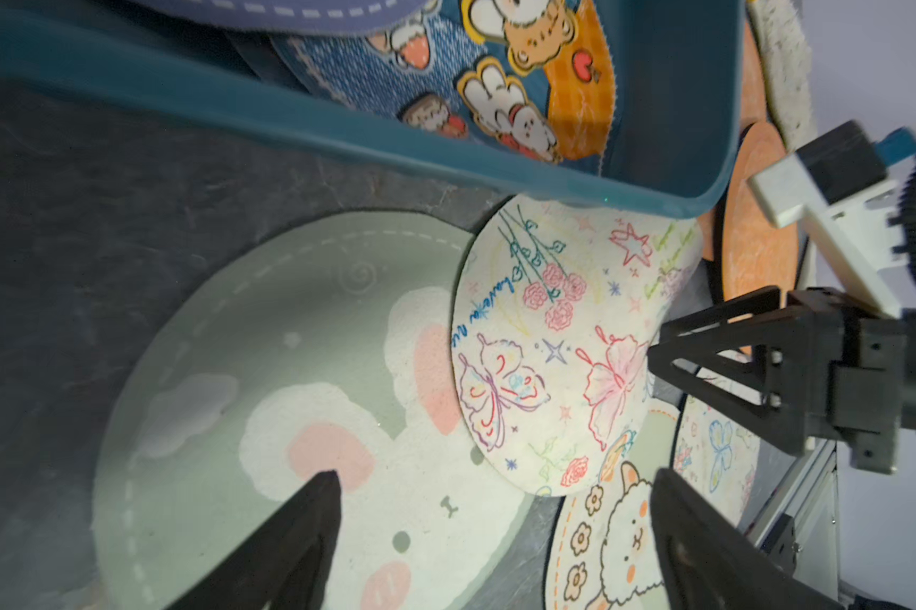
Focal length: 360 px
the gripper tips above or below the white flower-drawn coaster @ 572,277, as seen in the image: Below.
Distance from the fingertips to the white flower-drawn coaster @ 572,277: 140 mm.
